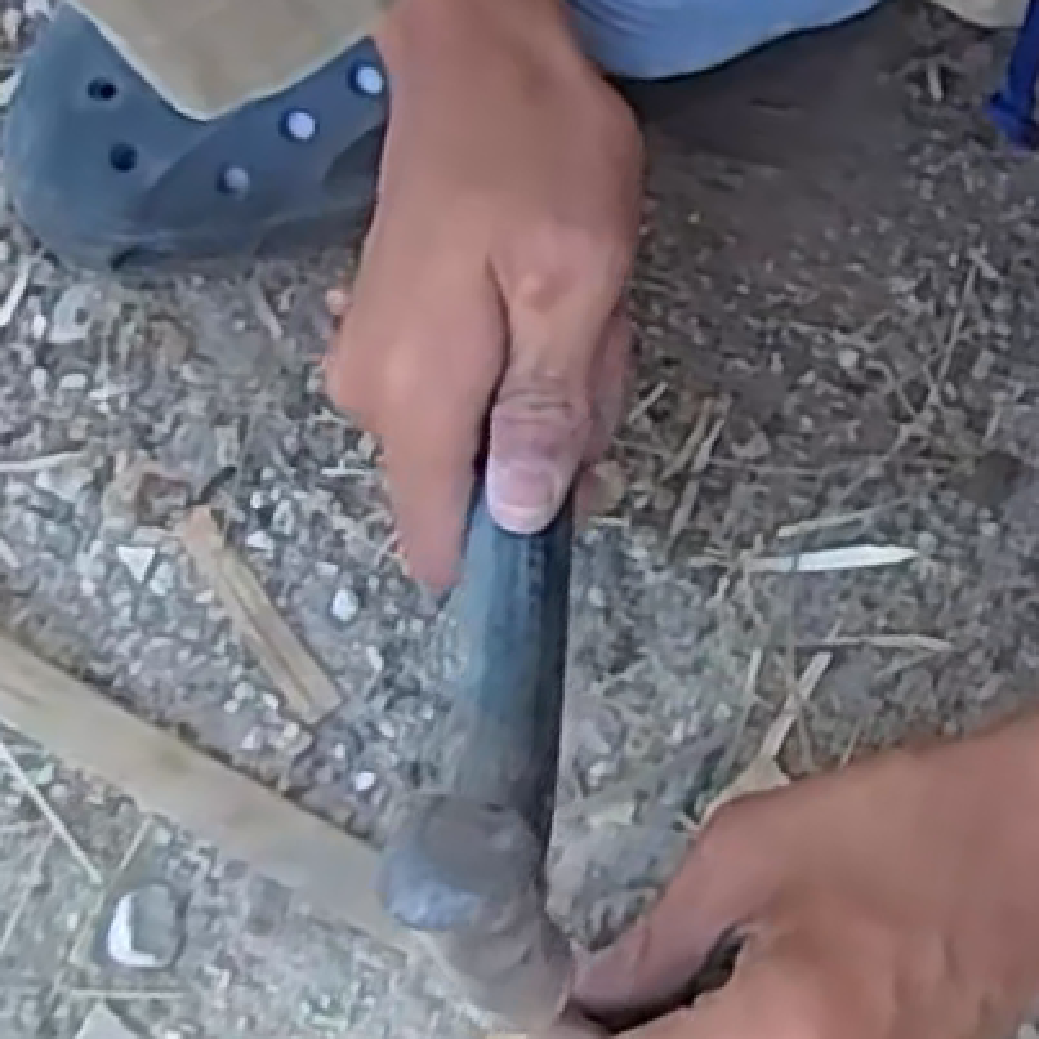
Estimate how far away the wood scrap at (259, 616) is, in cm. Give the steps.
Edge pixels: (183, 515), (328, 718)
Real span ≈ 7.2 cm
Span in the image = √((328 − 183)² + (718 − 515)²) = 249 px
Focal length ≈ 1650 px
Depth = focal length × real span ÷ span in the image = 1650 × 7.2 ÷ 249 = 47.7 cm
